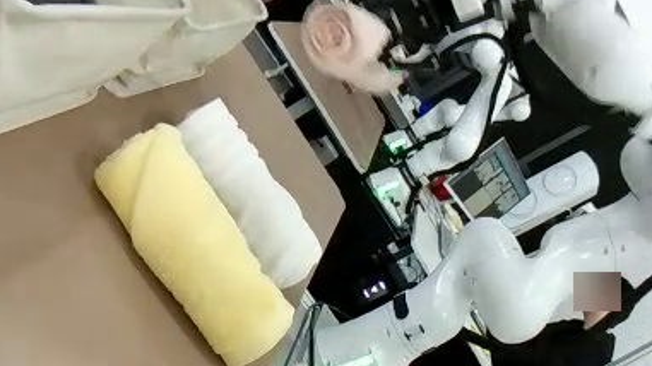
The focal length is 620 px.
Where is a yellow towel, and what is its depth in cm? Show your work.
Pixel: (182, 231)
Edges: (126, 142), (262, 355)
Size in pixels = √((262 − 126)² + (355 − 142)²) = 253 px
Real size ≈ 21.3 cm
Depth = focal length × real size ÷ size in pixels = 620 × 21.3 ÷ 253 = 52.2 cm
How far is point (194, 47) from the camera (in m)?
0.62
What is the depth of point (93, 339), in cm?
40.4
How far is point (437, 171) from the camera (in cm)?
212.6
